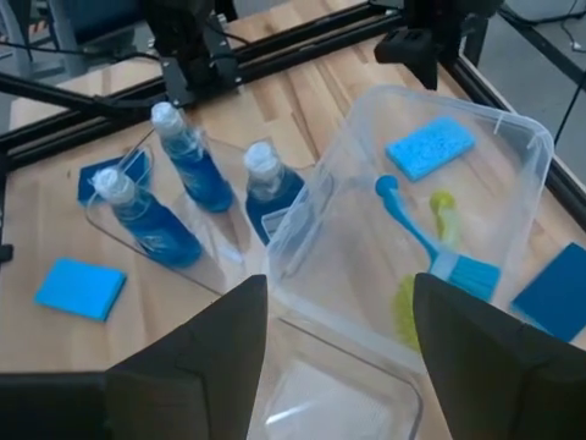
the point at (x=195, y=344) range from camera (centimeters)	6.7
the point at (x=173, y=381) range from camera (centimeters)	4.8
the point at (x=397, y=337) range from camera (centimeters)	29.8
the point at (x=474, y=341) range from camera (centimeters)	7.3
